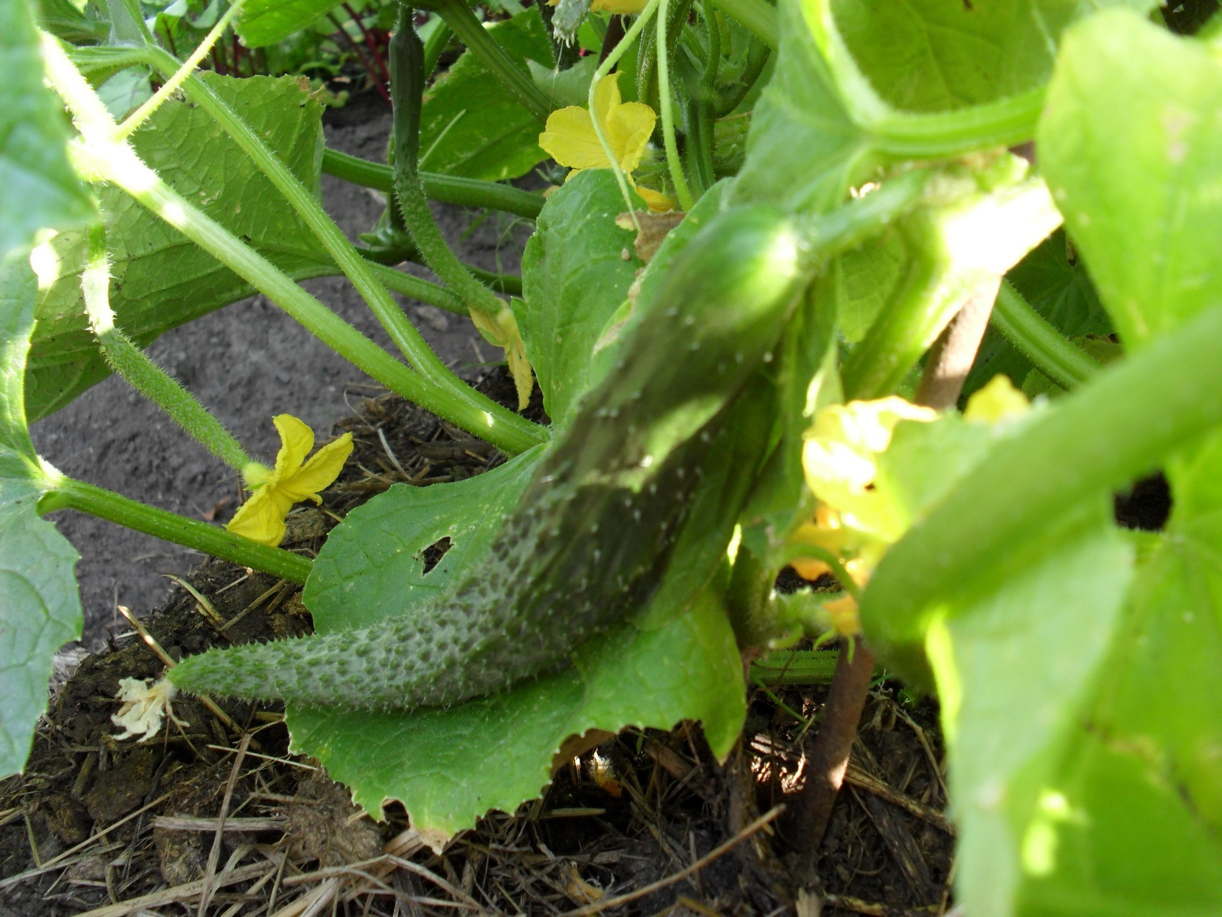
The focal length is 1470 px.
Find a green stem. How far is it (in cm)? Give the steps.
Pixel: (346, 260)
Edge pixels: (155, 48), (519, 426)
Size in pixels = √((519 - 155)² + (426 - 48)²) = 525 px
Physical size ≈ 12.8 cm
Depth = focal length · physical size / size in pixels = 1470 · 12.8 / 525 = 35.8 cm
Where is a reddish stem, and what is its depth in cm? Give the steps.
Pixel: (858, 672)
Edge pixels: (799, 868), (980, 286)
Size in pixels = √((980 - 799)² + (868 - 286)²) = 609 px
Physical size ≈ 11.0 cm
Depth = focal length · physical size / size in pixels = 1470 · 11.0 / 609 = 26.6 cm
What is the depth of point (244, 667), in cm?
29.5
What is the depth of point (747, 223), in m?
0.227
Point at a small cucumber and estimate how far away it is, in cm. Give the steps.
Pixel: (580, 488)
Edge pixels: (298, 702), (909, 183)
Size in pixels = √((909 - 298)² + (702 - 183)²) = 802 px
Physical size ≈ 13.8 cm
Depth = focal length · physical size / size in pixels = 1470 · 13.8 / 802 = 25.3 cm
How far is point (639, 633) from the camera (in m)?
0.268
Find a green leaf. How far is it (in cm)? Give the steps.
Pixel: (529, 724)
Edge pixels: (331, 775), (738, 661)
Size in pixels = √((738 - 331)² + (775 - 661)²) = 423 px
Physical size ≈ 8.0 cm
Depth = focal length · physical size / size in pixels = 1470 · 8.0 / 423 = 27.8 cm
